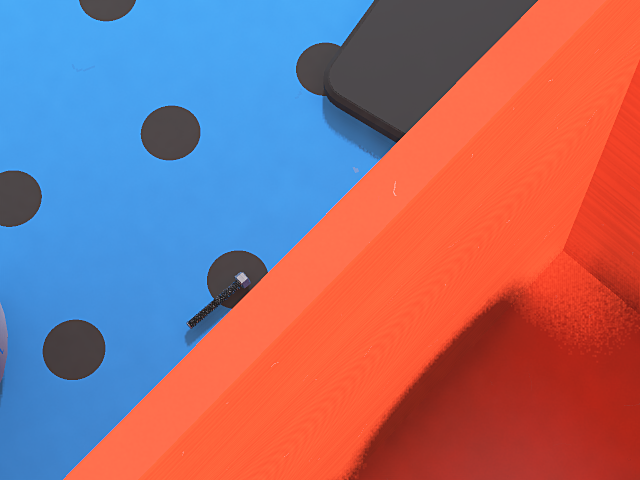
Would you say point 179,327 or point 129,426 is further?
point 179,327

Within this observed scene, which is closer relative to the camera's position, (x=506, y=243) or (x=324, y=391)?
(x=324, y=391)

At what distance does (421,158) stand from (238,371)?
5.5cm

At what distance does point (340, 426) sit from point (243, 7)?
0.652 feet

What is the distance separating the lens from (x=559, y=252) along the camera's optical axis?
53.3 cm

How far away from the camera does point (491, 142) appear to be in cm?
33.1

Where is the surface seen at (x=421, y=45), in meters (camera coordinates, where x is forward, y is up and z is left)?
(0.556, 0.068, -0.035)

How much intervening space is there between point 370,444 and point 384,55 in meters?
0.141

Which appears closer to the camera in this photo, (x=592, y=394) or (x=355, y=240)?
(x=355, y=240)

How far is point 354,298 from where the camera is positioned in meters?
0.330

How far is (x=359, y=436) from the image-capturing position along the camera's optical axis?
18.30 inches

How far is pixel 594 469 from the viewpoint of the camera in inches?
20.09

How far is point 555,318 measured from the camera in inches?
20.76

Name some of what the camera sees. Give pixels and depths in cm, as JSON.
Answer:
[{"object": "bolt", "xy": [219, 300], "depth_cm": 53.0}]

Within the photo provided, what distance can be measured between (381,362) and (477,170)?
0.279 ft

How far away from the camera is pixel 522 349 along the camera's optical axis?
0.524m

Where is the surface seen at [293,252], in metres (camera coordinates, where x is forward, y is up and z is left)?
(0.306, -0.002, 0.005)

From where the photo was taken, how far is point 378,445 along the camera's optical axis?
0.509 m
